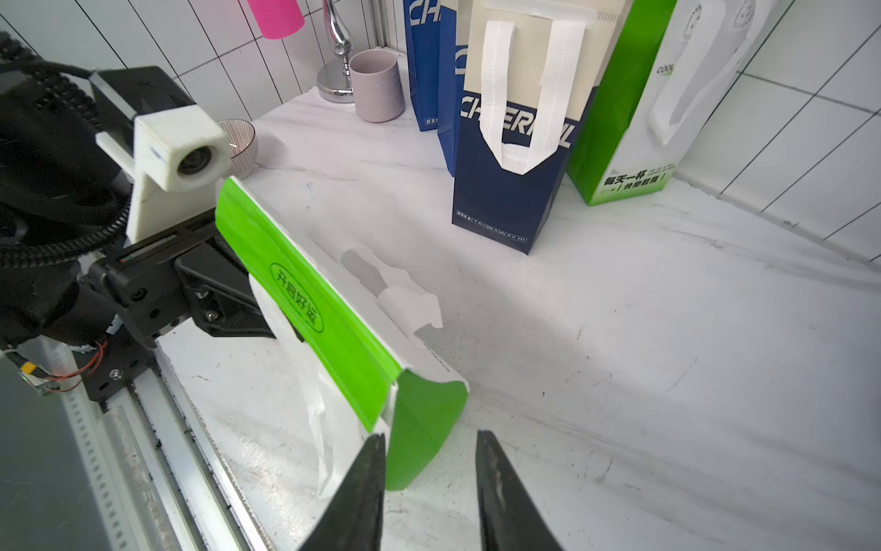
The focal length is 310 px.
Estimate the straight-line distance from the gripper tips to the takeout bag located at <539, 44>. No need to be exact. Reply in plain English. approx 298 mm
With respect to the gripper, is the white handle strap located at <518, 159> located on the left or on the right? Reply in plain English. Hmm, right.
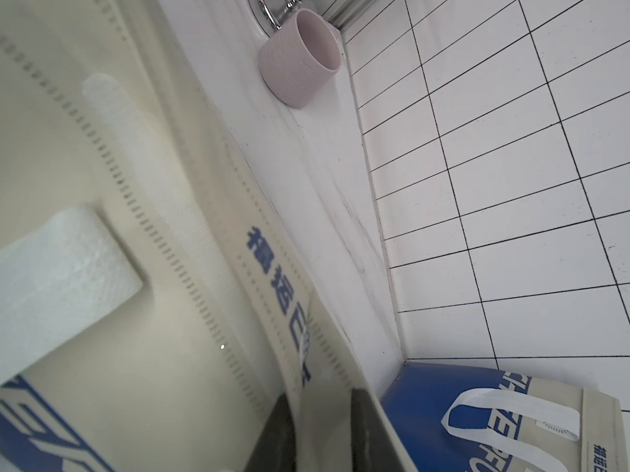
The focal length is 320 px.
Estimate the straight-line distance from the gripper tips to the bag located at <514, 442>. No need to be exact. Reply in plain English. approx 339 mm
With respect to the gripper, is the white handle located at <498, 399> located on the left or on the right? Reply in plain English. Hmm, right.
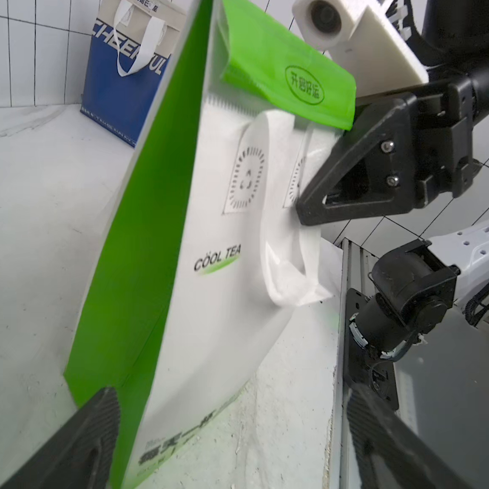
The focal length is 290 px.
Estimate the straight-line distance from the gripper tips to the bag located at <205, 273>. No need to be exact. Reply in plain English. approx 45 mm
